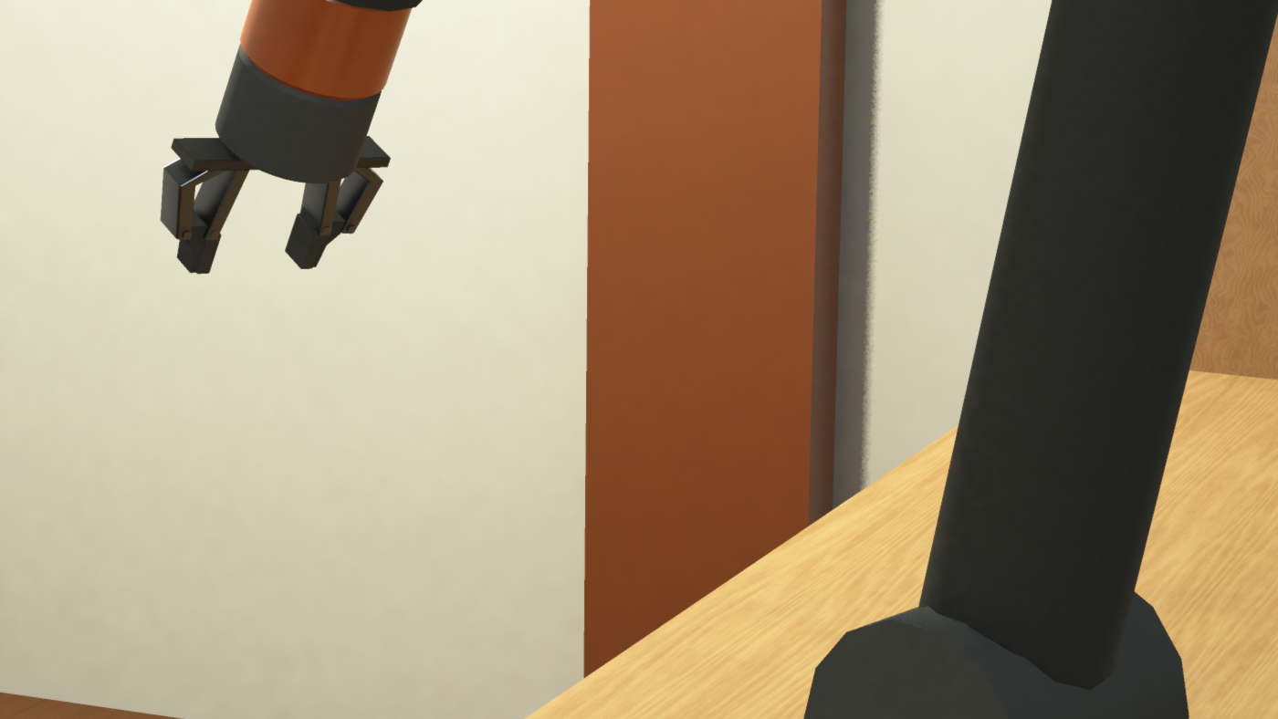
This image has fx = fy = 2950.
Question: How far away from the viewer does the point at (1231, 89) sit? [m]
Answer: 1.02m

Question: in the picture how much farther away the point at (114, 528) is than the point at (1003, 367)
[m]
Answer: 3.08m

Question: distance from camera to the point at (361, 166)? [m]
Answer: 1.41m

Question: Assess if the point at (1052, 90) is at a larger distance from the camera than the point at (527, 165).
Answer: no

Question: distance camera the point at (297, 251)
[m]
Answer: 1.43m

